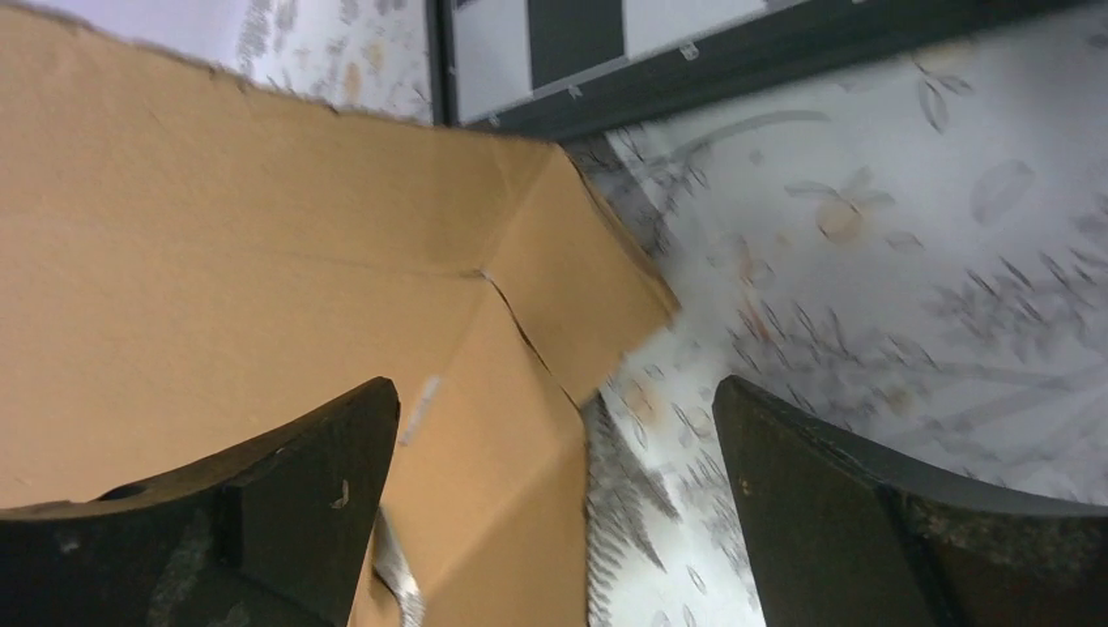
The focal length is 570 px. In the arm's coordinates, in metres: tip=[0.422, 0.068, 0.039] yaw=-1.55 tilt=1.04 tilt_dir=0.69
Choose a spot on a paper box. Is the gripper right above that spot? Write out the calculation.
Paper box: pixel (271, 248)
Going straight down, the gripper lands at: (639, 369)
Error right in the picture ≈ -0.068 m
Error up in the picture ≈ 0.037 m
Picture right, in the arm's axes = (cos(yaw), sin(yaw)) = (cos(-1.55), sin(-1.55)) = (0.021, -1.000)
Picture up, in the arm's axes = (-sin(yaw), cos(yaw)) = (1.000, 0.021)
Move = error right × picture right + error up × picture up = -0.068 × (0.021, -1.000) + 0.037 × (1.000, 0.021) = (0.036, 0.069) m
New position = tip + move = (0.422, 0.068) + (0.036, 0.069) = (0.458, 0.137) m
Length of the move = √(0.036² + 0.069²) = 0.078 m
Lined up (within 0.02 m)? 0.078 ≥ 0.02, so no
